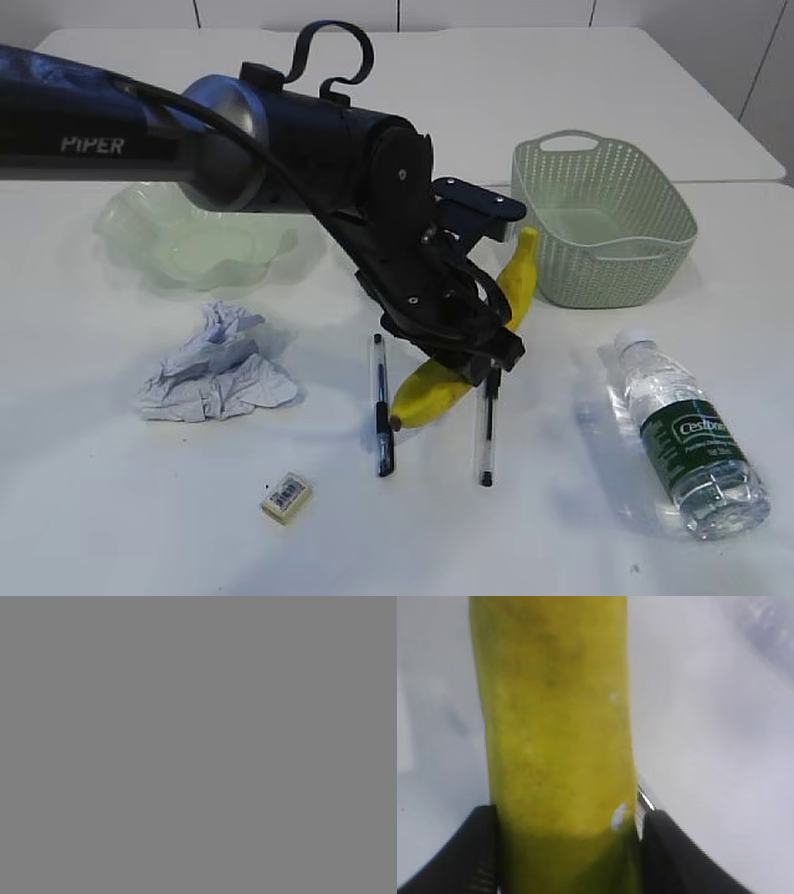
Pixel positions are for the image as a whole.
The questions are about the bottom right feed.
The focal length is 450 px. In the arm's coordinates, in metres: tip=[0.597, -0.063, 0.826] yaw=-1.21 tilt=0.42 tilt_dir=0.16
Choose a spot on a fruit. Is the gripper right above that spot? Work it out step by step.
Fruit: pixel (554, 700)
Where the gripper would land: (570, 842)
Offset right in the picture ≈ -0.006 m
Offset up in the picture ≈ 0.034 m
Picture right, in the arm's axes = (cos(yaw), sin(yaw)) = (cos(-1.21), sin(-1.21)) = (0.353, -0.936)
Picture up, in the arm's axes = (-sin(yaw), cos(yaw)) = (0.936, 0.353)
Move = offset right × picture right + offset up × picture up = -0.006 × (0.353, -0.936) + 0.034 × (0.936, 0.353) = (0.030, 0.018) m
New position = tip + move = (0.597, -0.063) + (0.030, 0.018) = (0.627, -0.045) m
Distance to move = √(0.030² + 0.018²) = 0.035 m
Lined up (within 0.02 m)? 0.035 ≥ 0.02, so no
